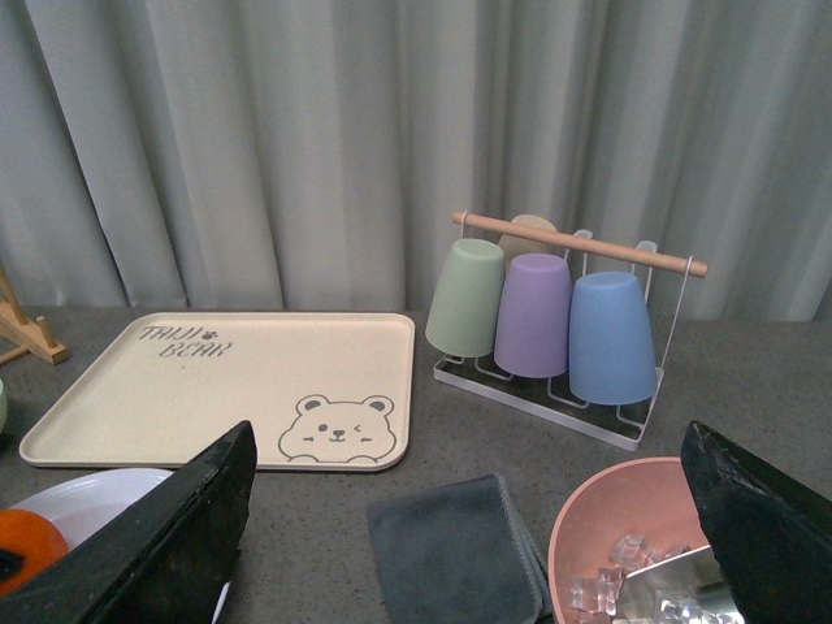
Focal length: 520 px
to get to the pink bowl at (640, 497), which way does the gripper go and how far on each axis
(in cm)
Travel 14.6 cm right, 21.7 cm down and 17.2 cm forward.
What translation of the gripper, in its own frame, lands the fingertips on the orange at (33, 545)? (in cm)
Go 27.7 cm left, 24.7 cm down and 15.4 cm forward.
